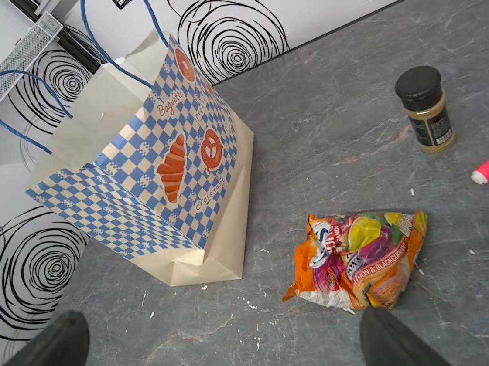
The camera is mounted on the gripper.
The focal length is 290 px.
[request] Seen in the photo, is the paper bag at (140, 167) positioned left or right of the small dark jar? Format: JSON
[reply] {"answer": "left"}
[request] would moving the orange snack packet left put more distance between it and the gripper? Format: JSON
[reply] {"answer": false}
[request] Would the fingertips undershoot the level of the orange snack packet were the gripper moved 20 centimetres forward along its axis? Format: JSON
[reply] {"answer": false}
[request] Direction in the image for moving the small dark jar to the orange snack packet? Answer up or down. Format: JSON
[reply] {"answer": "down"}
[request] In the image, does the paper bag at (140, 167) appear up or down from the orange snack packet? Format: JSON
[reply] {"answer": "up"}
